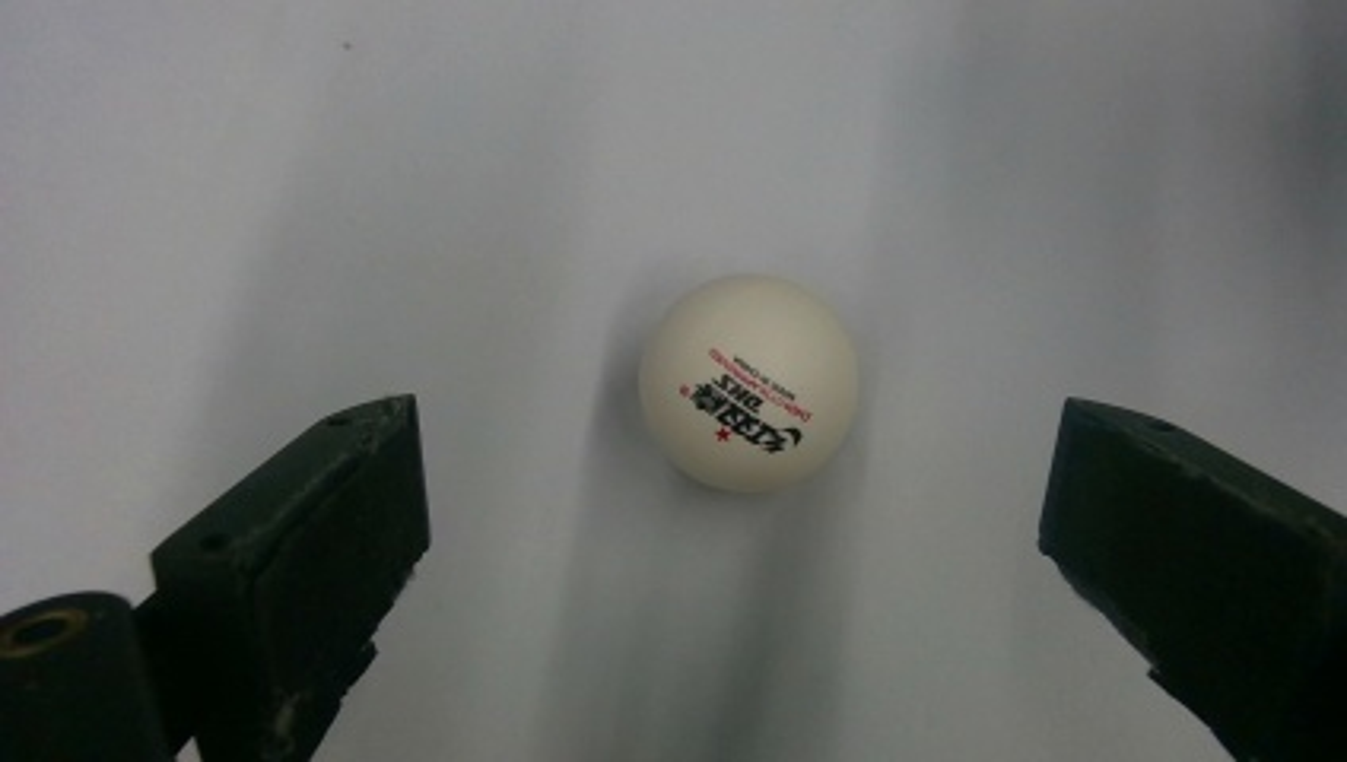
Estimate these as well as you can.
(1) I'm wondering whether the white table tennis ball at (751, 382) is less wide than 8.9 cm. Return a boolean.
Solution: True
